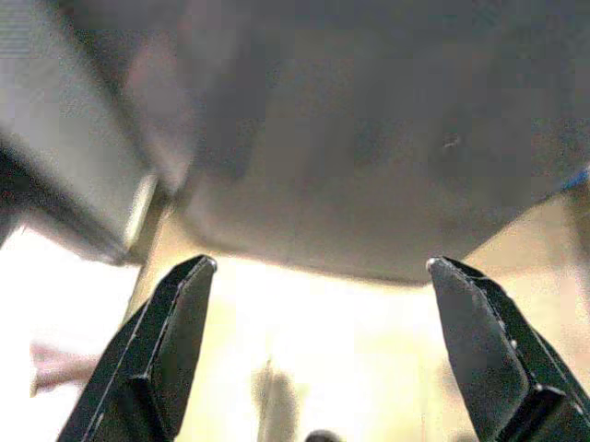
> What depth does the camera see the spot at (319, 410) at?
about 66.8 centimetres
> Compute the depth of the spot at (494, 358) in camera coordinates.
about 7.8 centimetres
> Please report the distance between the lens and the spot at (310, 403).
about 67.3 centimetres
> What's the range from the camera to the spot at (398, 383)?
about 68.8 centimetres
